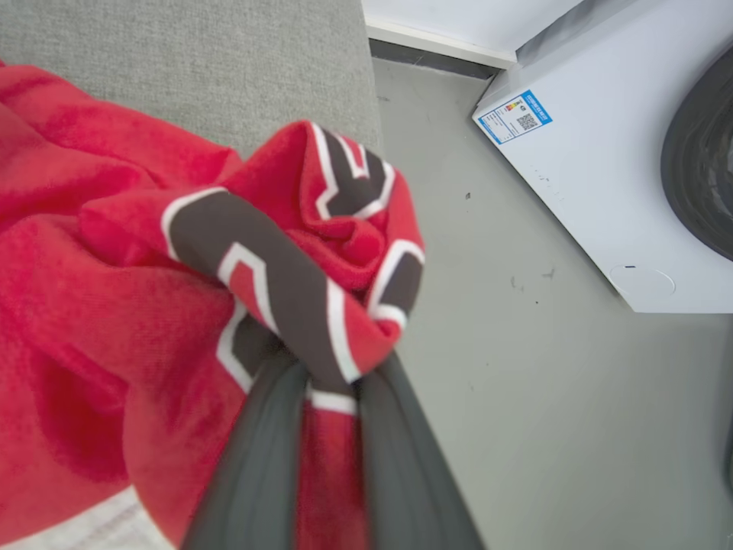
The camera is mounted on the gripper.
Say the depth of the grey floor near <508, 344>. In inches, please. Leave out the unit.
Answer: 30.9
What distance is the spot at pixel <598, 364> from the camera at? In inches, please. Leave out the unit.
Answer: 34.8
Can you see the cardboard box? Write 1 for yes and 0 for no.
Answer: 0
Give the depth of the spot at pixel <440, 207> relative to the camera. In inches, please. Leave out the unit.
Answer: 30.3
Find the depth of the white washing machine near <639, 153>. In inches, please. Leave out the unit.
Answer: 27.3
